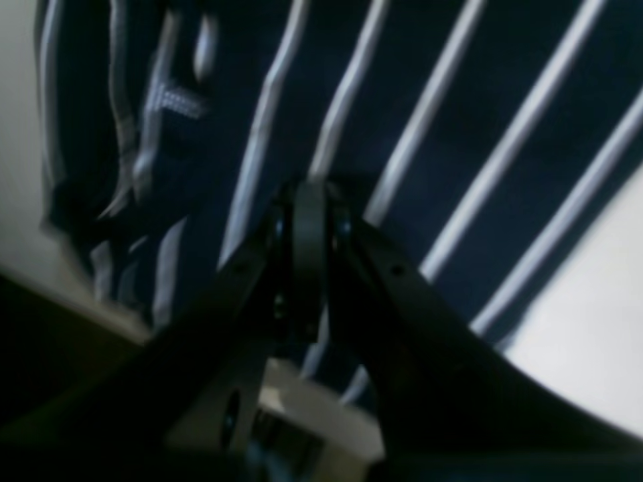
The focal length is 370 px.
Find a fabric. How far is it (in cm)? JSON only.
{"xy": [477, 109], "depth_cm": 15.0}
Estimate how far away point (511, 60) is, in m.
0.14
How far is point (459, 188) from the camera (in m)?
0.16
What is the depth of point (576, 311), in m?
0.17
